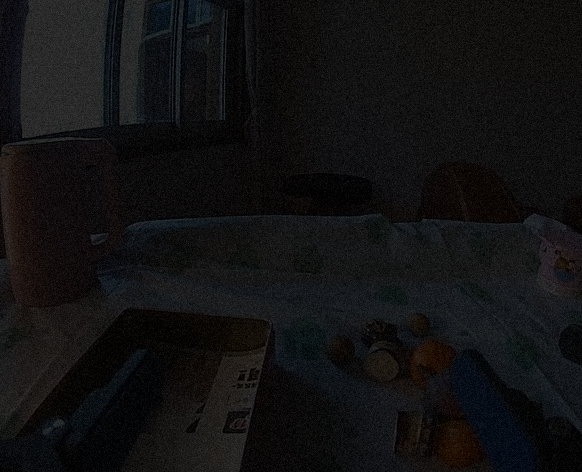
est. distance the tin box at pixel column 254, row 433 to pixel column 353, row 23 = 276.5 centimeters.
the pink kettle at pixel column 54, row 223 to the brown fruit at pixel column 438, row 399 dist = 46.3 centimeters.
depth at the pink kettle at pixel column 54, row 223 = 37.6 centimeters.
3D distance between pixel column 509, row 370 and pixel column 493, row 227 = 34.2 centimeters.
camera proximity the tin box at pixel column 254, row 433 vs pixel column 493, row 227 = The tin box at pixel column 254, row 433.
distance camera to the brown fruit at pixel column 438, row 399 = 21.0 centimeters.
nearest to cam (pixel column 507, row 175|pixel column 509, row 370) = Pixel column 509, row 370.
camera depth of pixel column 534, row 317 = 36.0 centimeters.
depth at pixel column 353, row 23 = 226.9 centimeters.
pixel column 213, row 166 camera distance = 211.1 centimeters.
